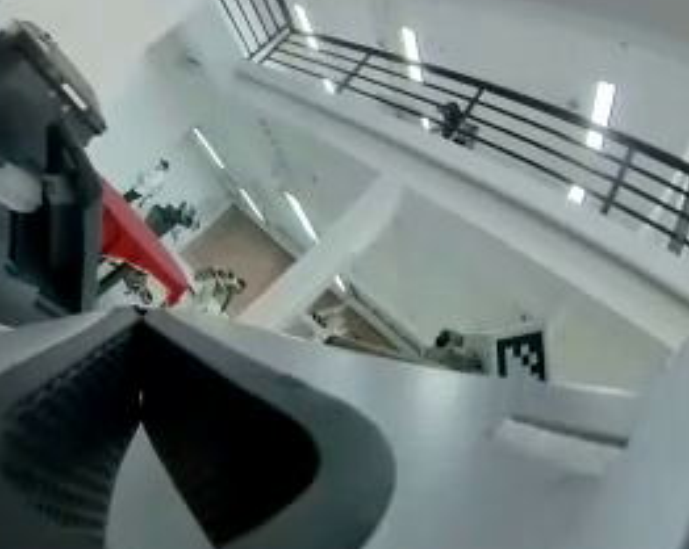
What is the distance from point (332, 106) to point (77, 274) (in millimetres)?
3333

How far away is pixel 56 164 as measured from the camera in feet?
2.540

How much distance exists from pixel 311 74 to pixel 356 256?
2441mm

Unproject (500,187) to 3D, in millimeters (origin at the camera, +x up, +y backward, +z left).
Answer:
(552, -3046, -1137)

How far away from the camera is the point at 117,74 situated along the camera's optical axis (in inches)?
71.48

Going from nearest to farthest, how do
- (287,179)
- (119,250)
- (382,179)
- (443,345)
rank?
(443,345)
(119,250)
(382,179)
(287,179)

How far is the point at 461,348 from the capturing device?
400 millimetres

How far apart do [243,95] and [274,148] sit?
1.448 metres

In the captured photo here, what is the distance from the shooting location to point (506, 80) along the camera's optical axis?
593.0 centimetres

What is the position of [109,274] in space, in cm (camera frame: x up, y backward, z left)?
(-7.0, -198.1, 124.7)

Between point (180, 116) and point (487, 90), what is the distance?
413.1cm

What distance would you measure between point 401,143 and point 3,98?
2.974m

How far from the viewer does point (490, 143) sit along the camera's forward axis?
3418 millimetres

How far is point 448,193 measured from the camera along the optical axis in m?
3.204

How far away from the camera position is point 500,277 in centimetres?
423.6

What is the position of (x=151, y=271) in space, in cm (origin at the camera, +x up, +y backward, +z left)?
(-2.9, -181.1, 89.8)

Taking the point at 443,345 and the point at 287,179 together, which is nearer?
the point at 443,345

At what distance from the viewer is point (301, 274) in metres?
3.112

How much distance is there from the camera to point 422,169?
331.0 cm

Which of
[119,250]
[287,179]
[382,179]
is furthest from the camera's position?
[287,179]

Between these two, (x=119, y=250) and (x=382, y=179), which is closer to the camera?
(x=119, y=250)

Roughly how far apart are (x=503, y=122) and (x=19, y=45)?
12.798 feet
